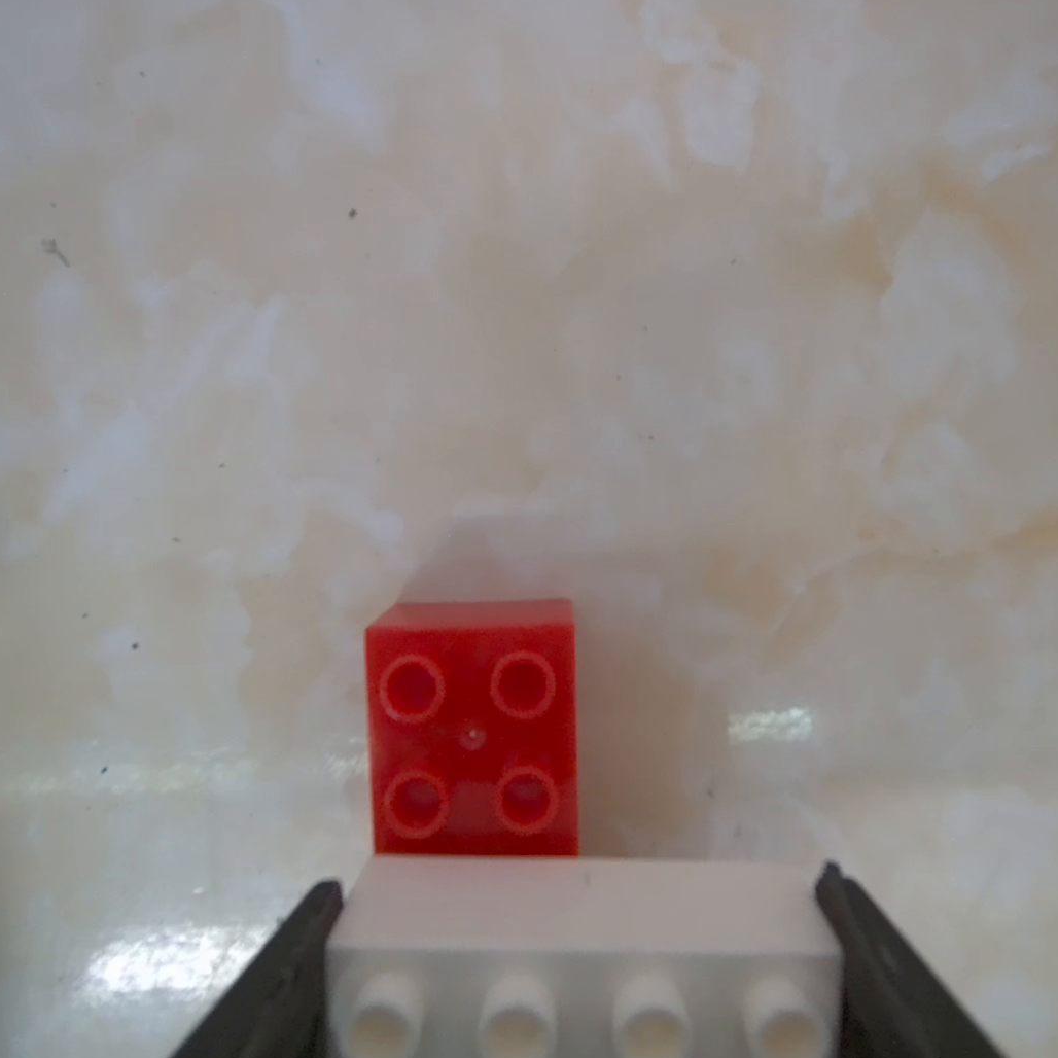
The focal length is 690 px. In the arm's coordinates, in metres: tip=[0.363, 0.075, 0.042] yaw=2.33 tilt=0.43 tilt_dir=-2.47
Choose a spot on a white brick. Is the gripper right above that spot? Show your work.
White brick: pixel (585, 1001)
Spot straight below the gripper: (586, 937)
Error right in the image ≈ -0.002 m
Error up in the image ≈ 0.006 m, after correcting for the viewing angle (in raw pixels, the point is below the landing spot)
Image right, in the arm's axes = (cos(yaw), sin(yaw)) = (cos(2.33), sin(2.33)) = (-0.688, 0.725)
Image up, in the arm's axes = (-sin(yaw), cos(yaw)) = (-0.725, -0.688)
Move = error right * image right + error up * image up = -0.002 * (-0.688, 0.725) + 0.006 * (-0.725, -0.688) = (-0.003, -0.006) m
Goal = tip + move = (0.363, 0.075) + (-0.003, -0.006) = (0.360, 0.069) m
Distance to move = sqrt((-0.003)^2 + (-0.006)^2) = 0.007 m
Lined up (within 0.02 m)? 0.007 < 0.02, so yes
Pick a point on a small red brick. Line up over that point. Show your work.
Small red brick: pixel (471, 729)
Spot straight below the gripper: (586, 937)
Error right in the image ≈ -0.017 m
Error up in the image ≈ 0.024 m
Image right, in the arm's axes = (cos(yaw), sin(yaw)) = (cos(2.33), sin(2.33)) = (-0.688, 0.725)
Image up, in the arm's axes = (-sin(yaw), cos(yaw)) = (-0.725, -0.688)
Move = error right * image right + error up * image up = -0.017 * (-0.688, 0.725) + 0.024 * (-0.725, -0.688) = (-0.006, -0.029) m
Goal = tip + move = (0.363, 0.075) + (-0.006, -0.029) = (0.357, 0.046) m
Distance to move = sqrt((-0.006)^2 + (-0.029)^2) = 0.030 m
Lined up before moving (within 0.02 m)? 0.030 >= 0.02, so no
